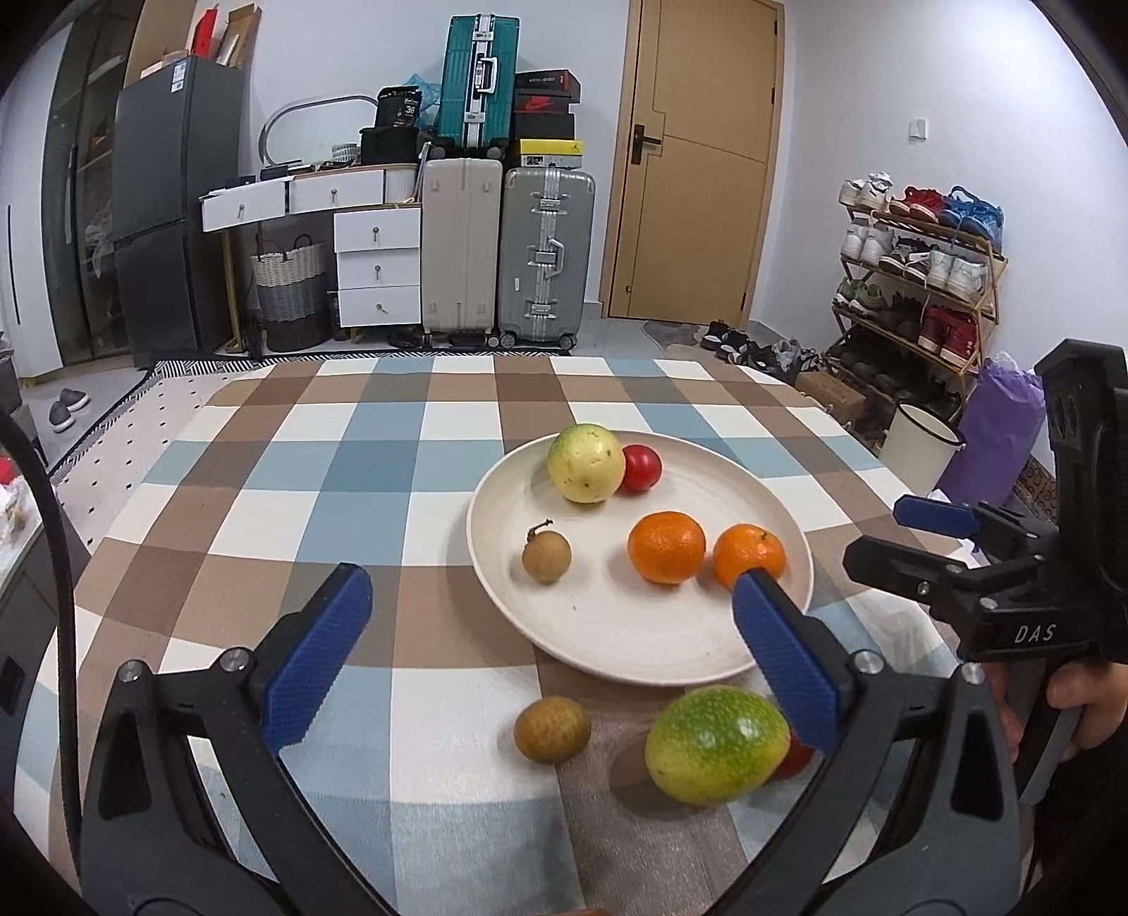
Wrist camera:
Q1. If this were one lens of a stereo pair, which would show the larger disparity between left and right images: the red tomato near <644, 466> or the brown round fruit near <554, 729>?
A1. the brown round fruit

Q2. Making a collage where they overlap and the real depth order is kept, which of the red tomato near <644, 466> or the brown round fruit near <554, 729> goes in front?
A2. the brown round fruit

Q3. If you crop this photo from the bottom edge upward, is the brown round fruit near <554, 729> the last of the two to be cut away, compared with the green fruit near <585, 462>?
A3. no

